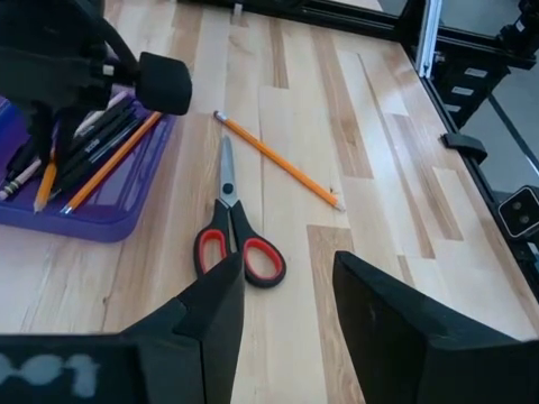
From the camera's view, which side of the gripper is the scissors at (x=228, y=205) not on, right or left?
right

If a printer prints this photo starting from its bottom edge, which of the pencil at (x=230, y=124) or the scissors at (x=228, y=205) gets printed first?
the scissors

